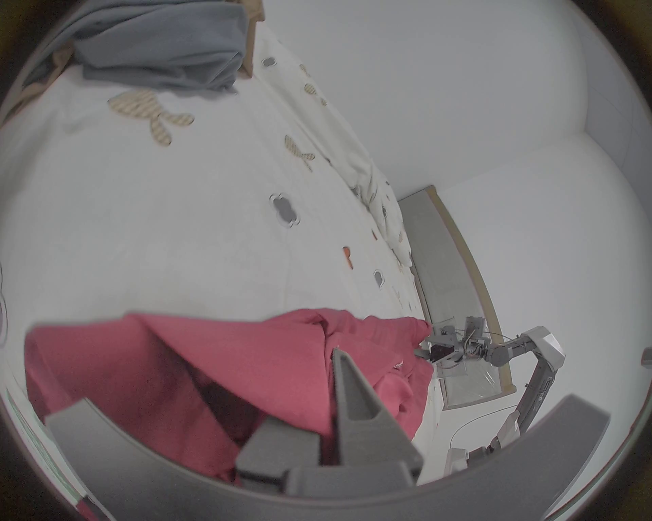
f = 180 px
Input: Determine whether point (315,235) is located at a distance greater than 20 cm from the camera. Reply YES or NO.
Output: YES
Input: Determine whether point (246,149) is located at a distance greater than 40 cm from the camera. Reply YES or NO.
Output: NO
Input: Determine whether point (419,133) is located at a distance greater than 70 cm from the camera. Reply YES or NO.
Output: YES
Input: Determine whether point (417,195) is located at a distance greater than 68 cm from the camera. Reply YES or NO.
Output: YES
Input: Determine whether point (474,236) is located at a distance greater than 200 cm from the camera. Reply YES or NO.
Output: NO
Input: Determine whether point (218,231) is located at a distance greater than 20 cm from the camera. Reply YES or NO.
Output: NO
